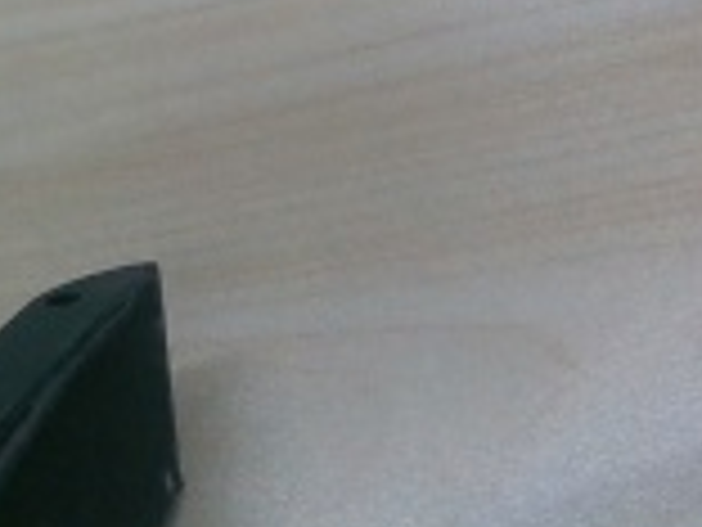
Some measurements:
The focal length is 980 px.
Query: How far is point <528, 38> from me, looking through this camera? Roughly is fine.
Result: 0.13 metres
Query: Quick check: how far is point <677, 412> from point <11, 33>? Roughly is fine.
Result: 0.10 metres
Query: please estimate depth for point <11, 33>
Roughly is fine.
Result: 0.14 metres
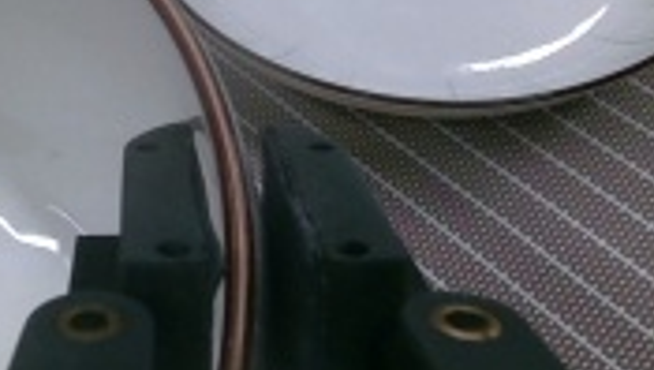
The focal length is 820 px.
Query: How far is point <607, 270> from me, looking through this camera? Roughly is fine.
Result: 0.22 metres
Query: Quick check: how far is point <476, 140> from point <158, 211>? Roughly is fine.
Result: 0.17 metres
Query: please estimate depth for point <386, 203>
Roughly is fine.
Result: 0.23 metres
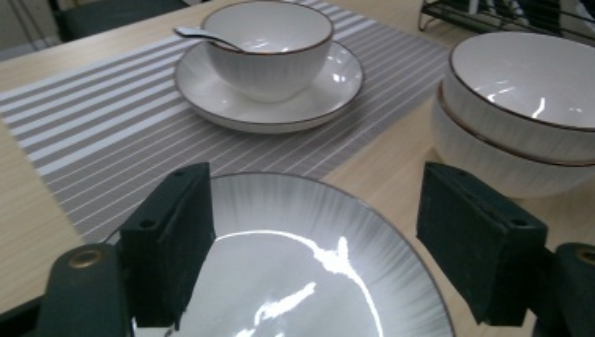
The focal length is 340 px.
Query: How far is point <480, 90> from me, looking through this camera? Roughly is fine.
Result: 0.27 metres
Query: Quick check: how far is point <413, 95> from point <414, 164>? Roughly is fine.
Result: 0.11 metres
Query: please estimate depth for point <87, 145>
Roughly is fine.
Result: 0.29 metres
